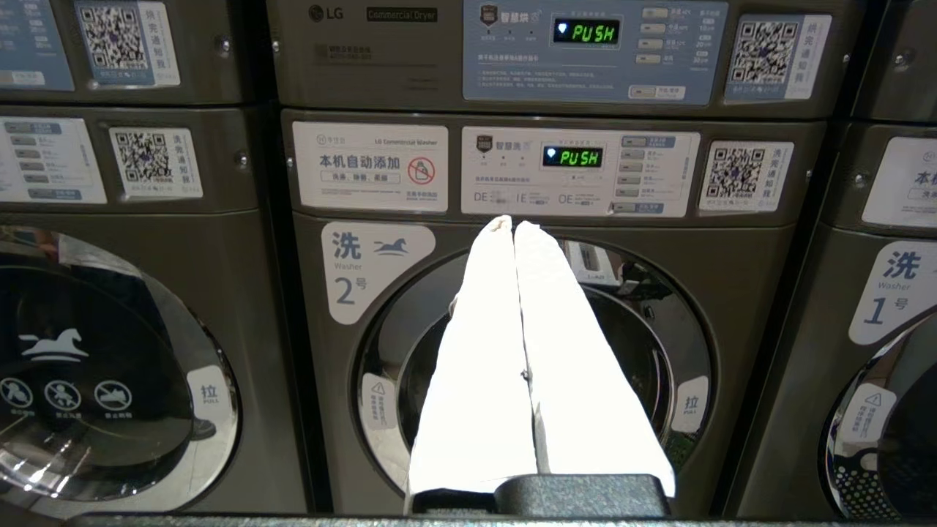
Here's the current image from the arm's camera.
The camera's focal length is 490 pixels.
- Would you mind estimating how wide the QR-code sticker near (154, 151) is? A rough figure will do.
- 10 centimetres
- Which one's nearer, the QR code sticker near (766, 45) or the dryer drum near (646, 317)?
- The QR code sticker
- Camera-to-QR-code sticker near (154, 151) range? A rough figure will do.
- 59 centimetres
